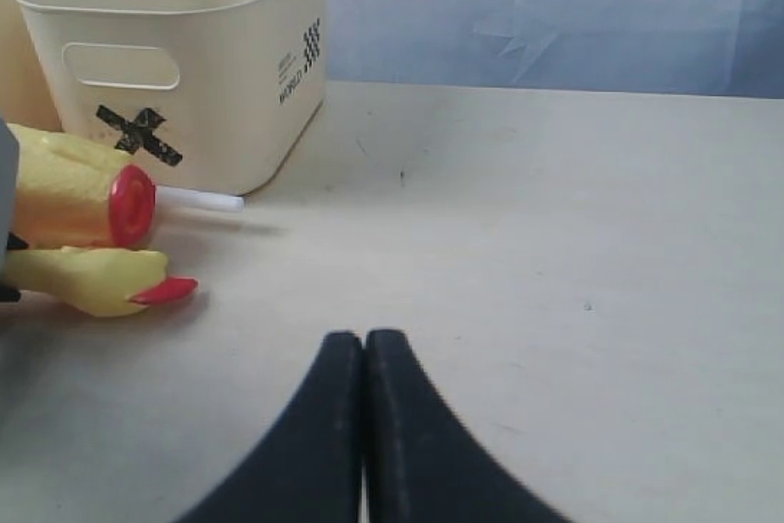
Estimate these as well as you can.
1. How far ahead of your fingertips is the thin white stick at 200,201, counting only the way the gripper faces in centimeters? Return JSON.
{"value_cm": 37}
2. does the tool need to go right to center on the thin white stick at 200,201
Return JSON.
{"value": false}
